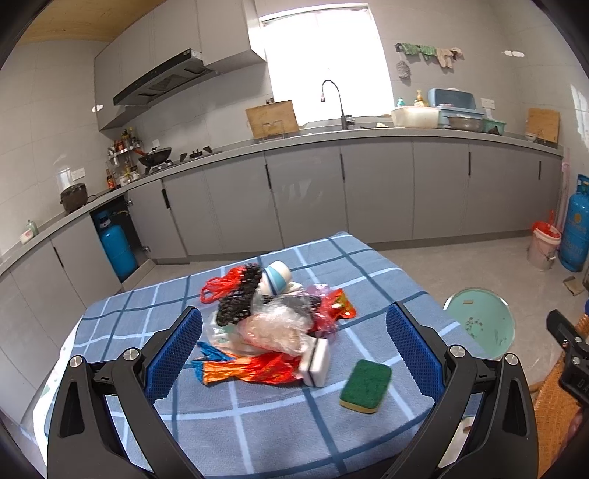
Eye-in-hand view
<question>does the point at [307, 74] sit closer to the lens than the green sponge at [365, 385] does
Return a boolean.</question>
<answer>False</answer>
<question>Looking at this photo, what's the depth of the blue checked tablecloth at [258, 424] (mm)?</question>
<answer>228 mm.</answer>
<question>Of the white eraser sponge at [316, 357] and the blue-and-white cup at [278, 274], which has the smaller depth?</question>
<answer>The white eraser sponge.</answer>
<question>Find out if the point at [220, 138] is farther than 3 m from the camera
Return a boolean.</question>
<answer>False</answer>
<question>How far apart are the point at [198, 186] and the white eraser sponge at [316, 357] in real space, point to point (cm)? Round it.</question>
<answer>141 cm.</answer>
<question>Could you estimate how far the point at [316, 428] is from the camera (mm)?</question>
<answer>214 mm.</answer>
